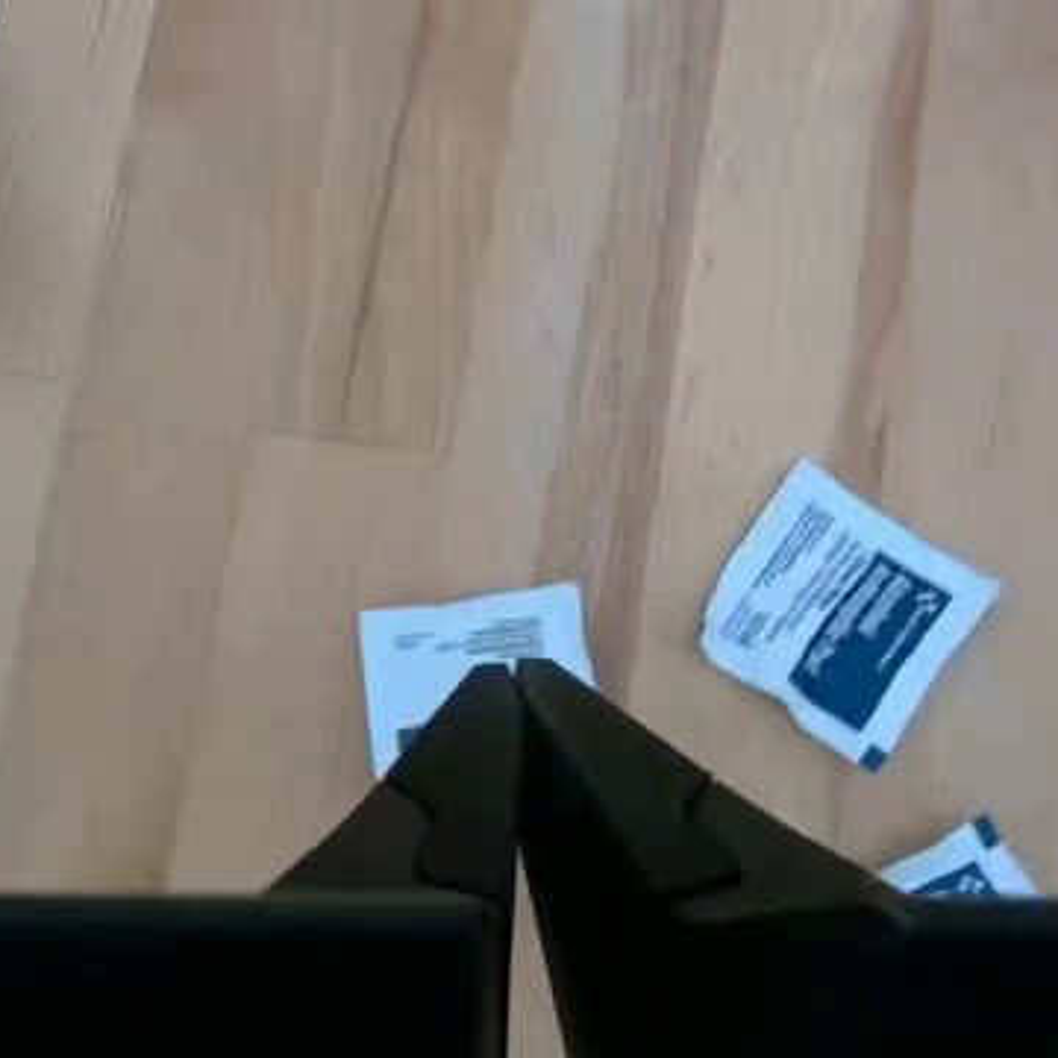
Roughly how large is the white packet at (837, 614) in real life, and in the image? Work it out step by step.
True size ≈ 4.7 cm
Edge pixels: (737, 547), (932, 678)
Size in pixels = √((932 − 737)² + (678 − 547)²) = 235 px
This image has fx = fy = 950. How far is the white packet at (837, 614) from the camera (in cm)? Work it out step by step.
Depth = focal length × true size / size in pixels = 950 × 4.7 / 235 = 19.0 cm
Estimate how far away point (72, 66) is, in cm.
23.8
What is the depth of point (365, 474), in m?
0.216
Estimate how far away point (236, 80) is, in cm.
23.2
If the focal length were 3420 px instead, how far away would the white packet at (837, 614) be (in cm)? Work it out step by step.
Depth = focal length × true size / size in pixels = 3420 × 4.7 / 235 = 68.4 cm
